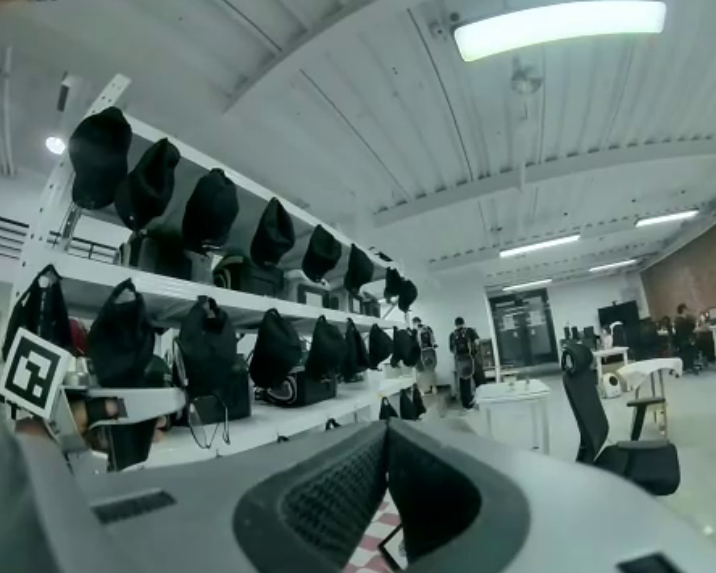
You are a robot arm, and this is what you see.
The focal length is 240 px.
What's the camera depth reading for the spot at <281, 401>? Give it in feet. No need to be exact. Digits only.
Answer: 3
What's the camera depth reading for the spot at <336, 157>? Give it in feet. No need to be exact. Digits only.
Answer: 7
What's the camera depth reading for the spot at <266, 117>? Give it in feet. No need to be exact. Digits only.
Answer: 5
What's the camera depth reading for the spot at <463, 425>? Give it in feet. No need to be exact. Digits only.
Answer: 4
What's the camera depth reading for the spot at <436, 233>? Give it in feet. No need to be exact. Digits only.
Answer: 11
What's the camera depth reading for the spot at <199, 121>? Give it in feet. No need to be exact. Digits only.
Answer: 5
